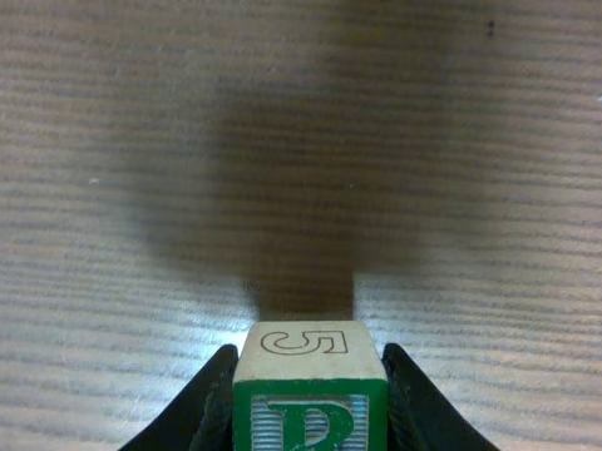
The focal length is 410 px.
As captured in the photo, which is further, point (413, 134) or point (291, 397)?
point (413, 134)

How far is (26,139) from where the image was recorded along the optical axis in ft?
0.368

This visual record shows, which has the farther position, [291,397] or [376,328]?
[376,328]

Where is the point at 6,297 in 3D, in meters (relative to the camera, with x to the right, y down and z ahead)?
(-0.087, 0.021, 0.120)

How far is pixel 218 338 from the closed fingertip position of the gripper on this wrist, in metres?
0.037

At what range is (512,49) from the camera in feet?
0.362

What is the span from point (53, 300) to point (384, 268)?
0.324 feet

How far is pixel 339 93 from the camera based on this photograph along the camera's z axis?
11.2cm

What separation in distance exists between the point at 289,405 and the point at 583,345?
10.4 cm

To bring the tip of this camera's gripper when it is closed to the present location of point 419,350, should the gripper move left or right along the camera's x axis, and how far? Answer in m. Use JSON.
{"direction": "right", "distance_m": 0.037}

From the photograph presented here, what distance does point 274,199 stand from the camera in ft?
0.382

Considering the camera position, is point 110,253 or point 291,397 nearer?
point 291,397

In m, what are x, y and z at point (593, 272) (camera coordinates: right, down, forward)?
(0.089, 0.014, 0.122)

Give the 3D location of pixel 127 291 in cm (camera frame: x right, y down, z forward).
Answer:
(-5.1, 1.9, 12.0)

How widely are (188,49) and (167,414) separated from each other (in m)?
0.090

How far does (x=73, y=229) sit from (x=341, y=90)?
86 millimetres

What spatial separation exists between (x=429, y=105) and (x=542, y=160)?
3.7 cm

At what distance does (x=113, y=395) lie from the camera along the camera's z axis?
126 mm

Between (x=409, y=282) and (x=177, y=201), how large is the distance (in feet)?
0.235

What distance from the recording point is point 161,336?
123 millimetres

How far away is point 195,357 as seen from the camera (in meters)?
0.124

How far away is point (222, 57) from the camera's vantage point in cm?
10.9

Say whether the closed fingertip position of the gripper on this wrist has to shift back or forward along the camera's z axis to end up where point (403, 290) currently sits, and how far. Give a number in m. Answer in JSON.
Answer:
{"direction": "forward", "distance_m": 0.026}

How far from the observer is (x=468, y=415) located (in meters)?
0.129

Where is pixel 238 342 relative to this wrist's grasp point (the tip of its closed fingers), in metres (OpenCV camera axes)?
(-0.018, 0.002, 0.028)
